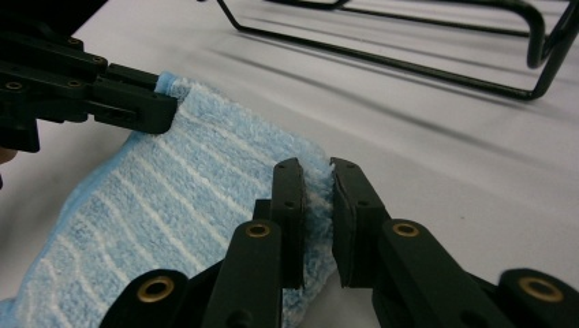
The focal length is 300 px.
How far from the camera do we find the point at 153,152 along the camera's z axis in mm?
164

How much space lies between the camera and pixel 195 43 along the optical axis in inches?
9.73

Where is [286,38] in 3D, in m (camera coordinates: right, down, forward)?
(-0.002, -0.084, 0.201)

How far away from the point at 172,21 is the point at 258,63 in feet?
0.47

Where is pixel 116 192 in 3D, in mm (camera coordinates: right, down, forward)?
(-92, 15, 157)

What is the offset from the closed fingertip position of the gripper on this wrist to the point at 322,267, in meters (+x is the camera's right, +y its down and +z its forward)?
(0.002, 0.027, -0.017)

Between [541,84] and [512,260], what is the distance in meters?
0.07

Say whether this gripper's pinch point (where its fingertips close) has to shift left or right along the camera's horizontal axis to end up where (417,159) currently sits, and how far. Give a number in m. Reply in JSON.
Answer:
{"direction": "right", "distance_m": 0.046}

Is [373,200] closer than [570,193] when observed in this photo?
Yes

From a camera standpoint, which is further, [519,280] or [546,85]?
[546,85]

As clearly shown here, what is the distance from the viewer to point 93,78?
0.17m

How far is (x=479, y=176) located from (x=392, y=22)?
0.10m

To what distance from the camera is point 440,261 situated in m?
0.06

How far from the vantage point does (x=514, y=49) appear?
134 millimetres

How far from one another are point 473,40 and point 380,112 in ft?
0.19

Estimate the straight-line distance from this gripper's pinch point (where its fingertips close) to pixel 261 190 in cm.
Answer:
2.1

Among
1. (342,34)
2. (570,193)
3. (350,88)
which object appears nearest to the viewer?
(570,193)

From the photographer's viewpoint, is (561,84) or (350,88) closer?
(561,84)

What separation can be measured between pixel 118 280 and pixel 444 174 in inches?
5.48

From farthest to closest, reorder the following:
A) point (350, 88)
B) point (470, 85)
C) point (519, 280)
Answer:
point (350, 88) → point (470, 85) → point (519, 280)

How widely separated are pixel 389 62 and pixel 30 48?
7.49 inches

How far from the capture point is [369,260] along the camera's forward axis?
0.249 ft

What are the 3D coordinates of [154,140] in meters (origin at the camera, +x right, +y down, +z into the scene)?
(-0.076, -0.013, 0.168)

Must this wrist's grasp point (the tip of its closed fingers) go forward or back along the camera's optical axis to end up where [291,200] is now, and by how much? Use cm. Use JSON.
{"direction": "back", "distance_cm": 3.4}

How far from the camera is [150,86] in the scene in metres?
0.17

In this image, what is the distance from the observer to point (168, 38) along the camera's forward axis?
27.1 centimetres

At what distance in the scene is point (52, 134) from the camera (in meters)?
0.27
